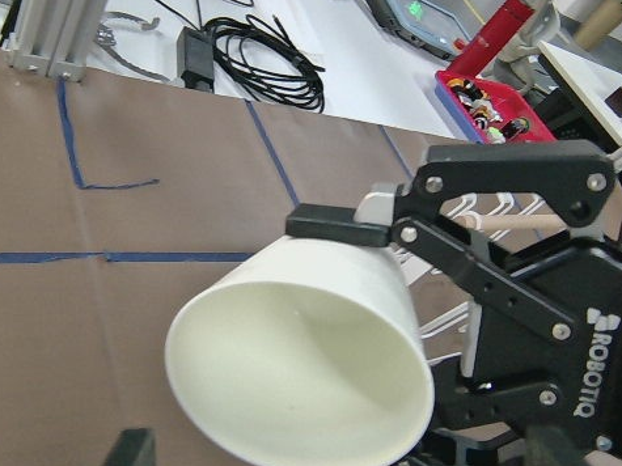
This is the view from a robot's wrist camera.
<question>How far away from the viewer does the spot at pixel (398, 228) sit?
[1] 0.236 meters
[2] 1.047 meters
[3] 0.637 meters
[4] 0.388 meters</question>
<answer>1</answer>
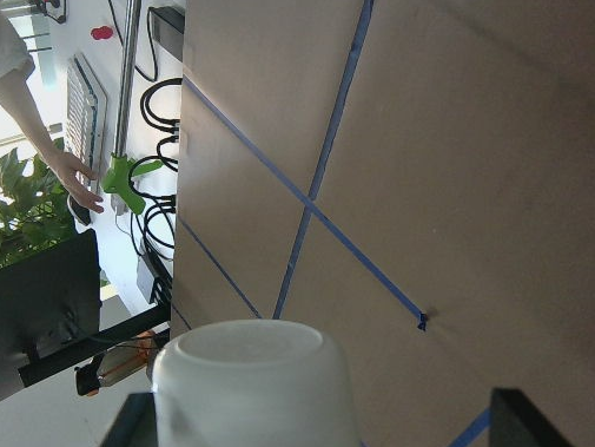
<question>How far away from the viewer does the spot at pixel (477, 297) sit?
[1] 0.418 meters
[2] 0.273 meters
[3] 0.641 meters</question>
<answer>1</answer>
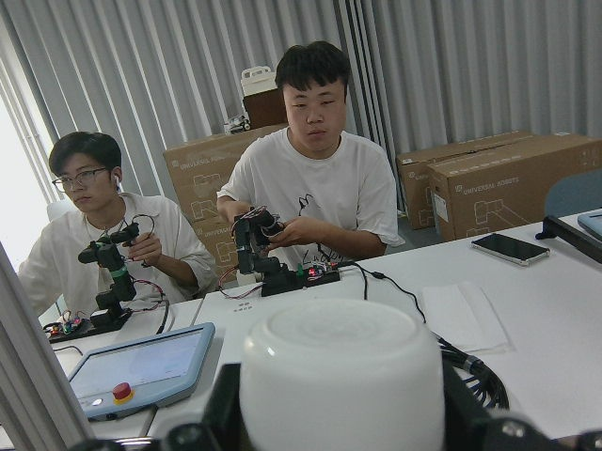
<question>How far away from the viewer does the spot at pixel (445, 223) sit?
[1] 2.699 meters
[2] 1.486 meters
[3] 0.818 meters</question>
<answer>1</answer>
